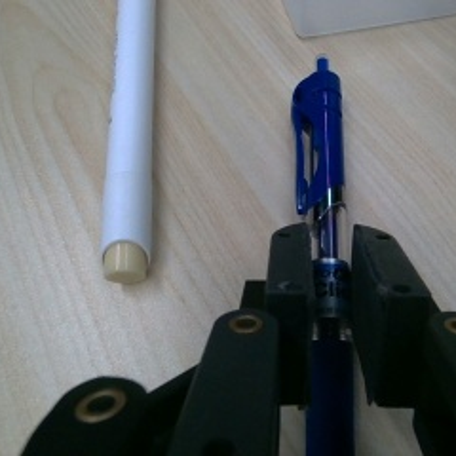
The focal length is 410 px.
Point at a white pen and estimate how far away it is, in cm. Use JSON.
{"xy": [128, 179], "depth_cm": 11.5}
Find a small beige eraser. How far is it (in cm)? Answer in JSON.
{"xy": [124, 261], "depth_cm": 10.6}
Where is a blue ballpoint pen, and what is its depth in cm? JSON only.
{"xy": [318, 94], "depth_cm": 11.6}
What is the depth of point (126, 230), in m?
0.108
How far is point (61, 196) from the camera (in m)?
0.123
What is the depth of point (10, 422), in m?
0.097
